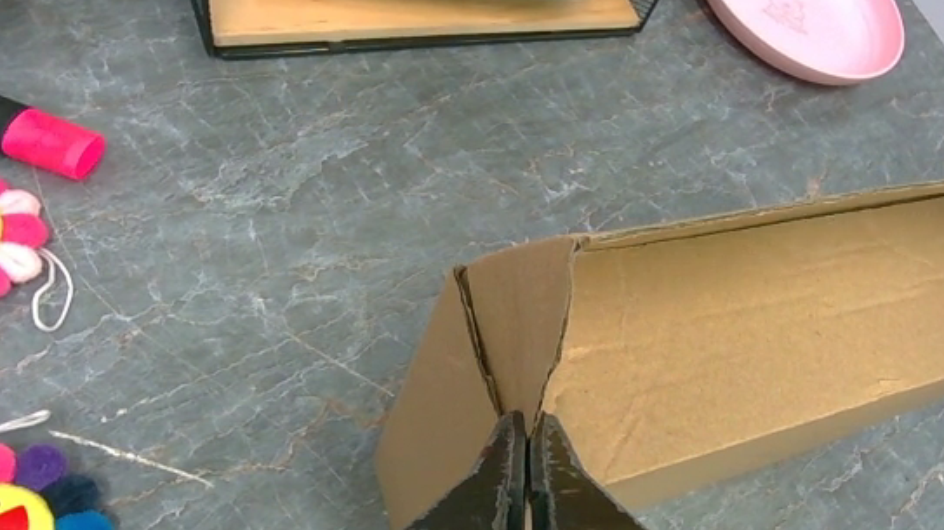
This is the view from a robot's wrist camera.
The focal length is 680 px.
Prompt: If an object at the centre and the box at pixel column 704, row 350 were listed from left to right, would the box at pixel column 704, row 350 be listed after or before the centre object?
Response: After

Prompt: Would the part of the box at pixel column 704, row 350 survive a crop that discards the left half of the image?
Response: Yes

